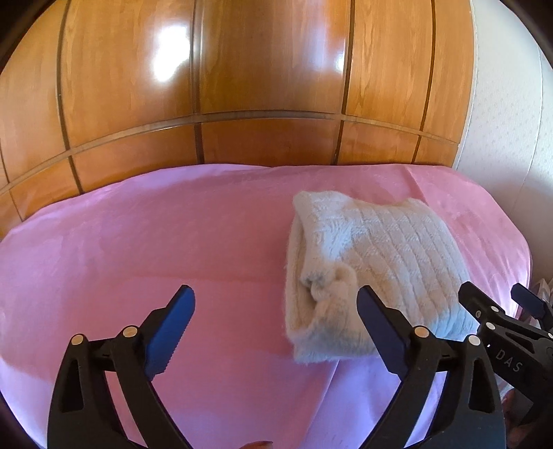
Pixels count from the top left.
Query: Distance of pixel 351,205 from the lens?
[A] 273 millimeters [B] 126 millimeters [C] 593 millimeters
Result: [A] 273 millimeters
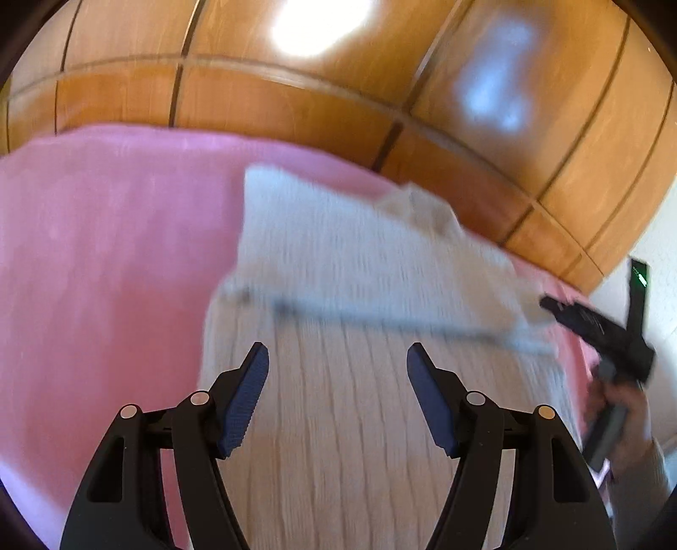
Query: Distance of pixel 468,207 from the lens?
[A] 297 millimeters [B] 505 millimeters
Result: [B] 505 millimeters
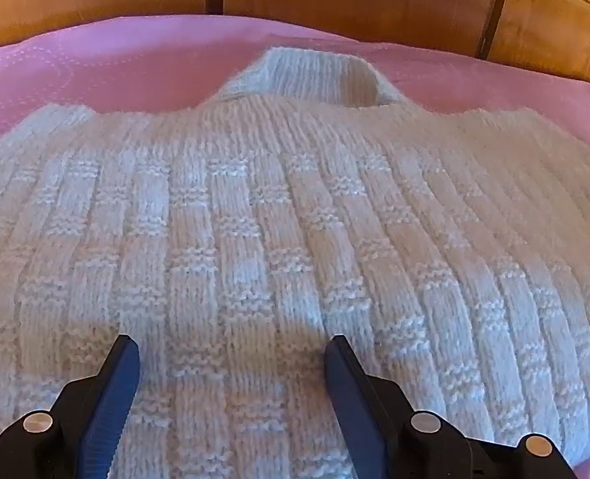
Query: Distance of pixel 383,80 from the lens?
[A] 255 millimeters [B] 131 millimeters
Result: [A] 255 millimeters
